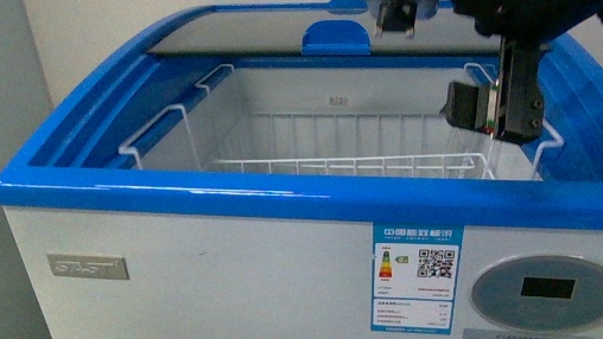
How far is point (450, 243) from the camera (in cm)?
35.7
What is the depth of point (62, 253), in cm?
39.6
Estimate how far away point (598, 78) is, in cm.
44.4
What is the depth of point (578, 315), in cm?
37.5
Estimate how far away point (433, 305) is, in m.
0.390
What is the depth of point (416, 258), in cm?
36.4
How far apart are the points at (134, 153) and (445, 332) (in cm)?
34.9
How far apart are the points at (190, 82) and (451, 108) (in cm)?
48.2
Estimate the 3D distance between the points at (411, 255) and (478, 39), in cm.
16.9
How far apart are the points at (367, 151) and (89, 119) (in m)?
0.522
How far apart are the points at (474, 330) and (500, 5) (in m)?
0.260
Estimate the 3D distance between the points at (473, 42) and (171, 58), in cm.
43.9
